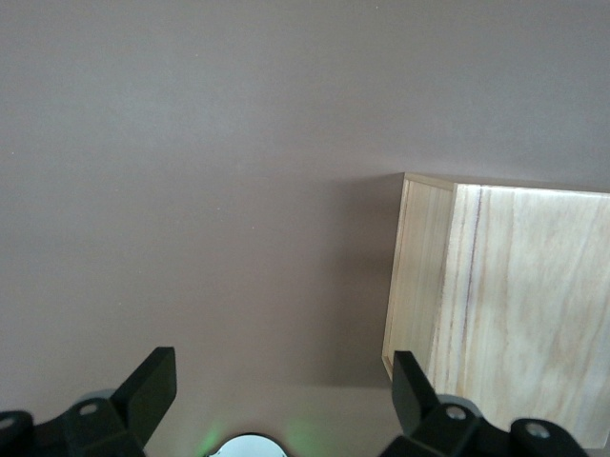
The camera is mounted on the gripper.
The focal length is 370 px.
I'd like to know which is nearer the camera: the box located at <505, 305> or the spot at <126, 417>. For the box located at <505, 305> versus the spot at <126, 417>, closer to the camera is the spot at <126, 417>.
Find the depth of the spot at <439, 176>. Relative to the camera, the spot at <439, 176> sits at a depth of 58.2 cm.
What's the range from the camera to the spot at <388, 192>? The spot at <388, 192> has a depth from the camera of 62.7 cm.
